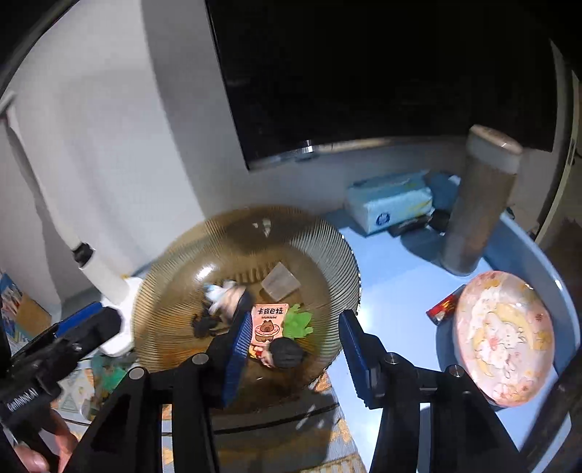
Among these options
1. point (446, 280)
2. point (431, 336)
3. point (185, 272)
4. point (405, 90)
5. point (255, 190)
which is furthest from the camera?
point (255, 190)

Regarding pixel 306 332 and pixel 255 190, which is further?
pixel 255 190

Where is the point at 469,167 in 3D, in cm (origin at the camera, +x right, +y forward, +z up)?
(19.8, 18.0, 10.2)

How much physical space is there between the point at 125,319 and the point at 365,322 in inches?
14.27

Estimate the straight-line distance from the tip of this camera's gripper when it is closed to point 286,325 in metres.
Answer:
0.114

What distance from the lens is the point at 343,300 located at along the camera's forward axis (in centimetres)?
22.9

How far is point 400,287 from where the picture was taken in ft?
0.892

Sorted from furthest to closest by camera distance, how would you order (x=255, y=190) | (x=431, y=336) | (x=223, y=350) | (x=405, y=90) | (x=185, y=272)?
(x=255, y=190)
(x=185, y=272)
(x=431, y=336)
(x=405, y=90)
(x=223, y=350)

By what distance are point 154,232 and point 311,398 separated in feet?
1.127

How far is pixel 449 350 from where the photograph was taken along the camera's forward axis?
19.8 cm

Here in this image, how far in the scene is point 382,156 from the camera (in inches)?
13.17

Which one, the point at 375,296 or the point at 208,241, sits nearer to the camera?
the point at 375,296

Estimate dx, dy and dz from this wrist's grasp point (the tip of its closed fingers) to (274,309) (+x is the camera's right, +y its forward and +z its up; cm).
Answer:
(-2.3, 12.5, -2.3)

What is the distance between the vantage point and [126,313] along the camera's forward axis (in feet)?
0.948

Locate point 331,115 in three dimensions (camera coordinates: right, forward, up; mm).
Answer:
(37, 184, 138)

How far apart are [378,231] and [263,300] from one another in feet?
0.704

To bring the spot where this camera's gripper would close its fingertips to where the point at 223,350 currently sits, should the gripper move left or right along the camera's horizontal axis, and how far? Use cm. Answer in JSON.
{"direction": "left", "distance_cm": 2.9}

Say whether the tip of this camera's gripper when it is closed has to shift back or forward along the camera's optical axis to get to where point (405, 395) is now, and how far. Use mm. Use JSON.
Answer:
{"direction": "back", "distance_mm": 74}

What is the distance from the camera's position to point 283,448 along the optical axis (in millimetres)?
164

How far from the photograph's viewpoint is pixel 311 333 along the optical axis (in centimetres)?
23.8

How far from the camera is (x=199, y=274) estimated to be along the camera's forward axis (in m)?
0.318

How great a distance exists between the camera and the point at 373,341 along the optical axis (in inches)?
3.58

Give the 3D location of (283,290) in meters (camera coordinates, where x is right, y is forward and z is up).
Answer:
(-0.012, 0.269, -0.039)

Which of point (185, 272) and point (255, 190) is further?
point (255, 190)

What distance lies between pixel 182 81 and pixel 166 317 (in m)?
0.309

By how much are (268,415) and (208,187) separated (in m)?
0.312

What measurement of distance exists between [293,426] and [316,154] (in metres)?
0.279
